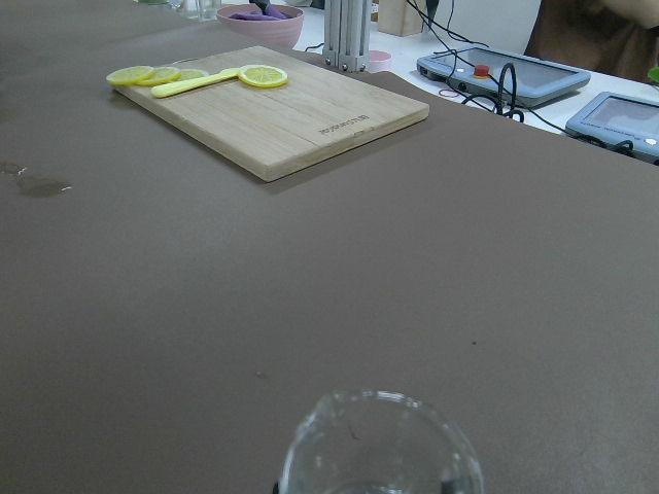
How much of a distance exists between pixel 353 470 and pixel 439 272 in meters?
0.166

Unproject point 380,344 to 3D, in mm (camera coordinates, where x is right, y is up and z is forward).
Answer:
(29, -58, 280)

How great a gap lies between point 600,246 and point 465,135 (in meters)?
0.211

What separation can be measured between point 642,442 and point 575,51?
1438 mm

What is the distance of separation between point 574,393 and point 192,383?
20.5 centimetres

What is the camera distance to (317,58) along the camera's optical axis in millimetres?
729

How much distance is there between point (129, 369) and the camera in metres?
0.260

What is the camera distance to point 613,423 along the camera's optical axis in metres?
0.242

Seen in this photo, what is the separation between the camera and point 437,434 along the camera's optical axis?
0.737 feet

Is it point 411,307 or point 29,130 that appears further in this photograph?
point 29,130

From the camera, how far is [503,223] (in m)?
0.388

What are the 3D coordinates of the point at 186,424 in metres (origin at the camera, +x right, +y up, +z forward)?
(-0.071, -0.088, 0.235)

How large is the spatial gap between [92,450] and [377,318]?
0.549 feet

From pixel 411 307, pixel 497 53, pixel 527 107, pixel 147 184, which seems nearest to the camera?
pixel 411 307

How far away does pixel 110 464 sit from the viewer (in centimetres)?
21.7

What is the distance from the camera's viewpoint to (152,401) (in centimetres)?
24.4

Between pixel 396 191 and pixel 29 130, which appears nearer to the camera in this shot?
pixel 396 191

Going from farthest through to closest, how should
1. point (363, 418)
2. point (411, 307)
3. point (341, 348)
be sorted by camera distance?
point (411, 307)
point (341, 348)
point (363, 418)

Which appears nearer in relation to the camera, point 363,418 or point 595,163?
point 363,418

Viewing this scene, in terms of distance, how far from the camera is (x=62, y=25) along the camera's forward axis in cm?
88.3

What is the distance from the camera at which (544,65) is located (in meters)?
1.006

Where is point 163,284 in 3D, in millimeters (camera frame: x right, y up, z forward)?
(-111, -26, 316)

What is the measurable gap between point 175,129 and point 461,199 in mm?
313
